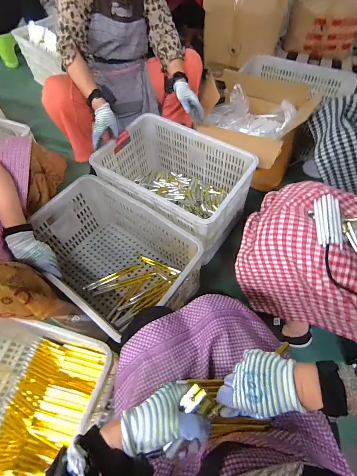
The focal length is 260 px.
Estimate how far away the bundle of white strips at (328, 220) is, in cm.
66.9
